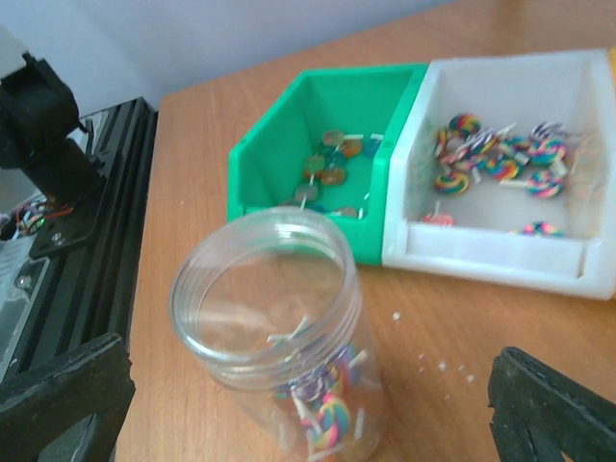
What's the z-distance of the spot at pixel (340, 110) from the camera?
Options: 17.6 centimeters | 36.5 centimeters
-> 36.5 centimeters
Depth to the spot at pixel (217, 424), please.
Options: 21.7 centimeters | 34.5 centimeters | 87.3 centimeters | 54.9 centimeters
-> 21.7 centimeters
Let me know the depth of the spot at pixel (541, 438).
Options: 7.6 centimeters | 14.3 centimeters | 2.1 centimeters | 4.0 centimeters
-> 7.6 centimeters
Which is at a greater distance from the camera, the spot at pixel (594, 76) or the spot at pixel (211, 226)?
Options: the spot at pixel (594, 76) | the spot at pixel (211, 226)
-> the spot at pixel (211, 226)
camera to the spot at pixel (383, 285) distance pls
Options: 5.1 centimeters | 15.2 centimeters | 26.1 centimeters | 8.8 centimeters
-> 26.1 centimeters
